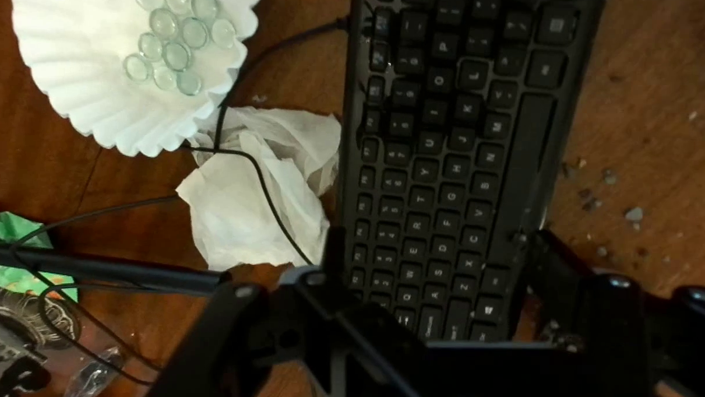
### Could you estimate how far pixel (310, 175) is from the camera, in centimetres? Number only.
30

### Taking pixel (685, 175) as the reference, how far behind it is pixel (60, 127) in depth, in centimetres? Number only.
8

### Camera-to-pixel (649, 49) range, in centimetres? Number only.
24

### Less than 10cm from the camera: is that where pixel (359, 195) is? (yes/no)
No

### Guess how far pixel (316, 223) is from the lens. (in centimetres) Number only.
29

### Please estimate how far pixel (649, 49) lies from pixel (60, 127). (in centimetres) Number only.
41

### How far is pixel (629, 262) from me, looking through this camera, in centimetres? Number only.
29

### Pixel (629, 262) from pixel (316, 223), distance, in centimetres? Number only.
21

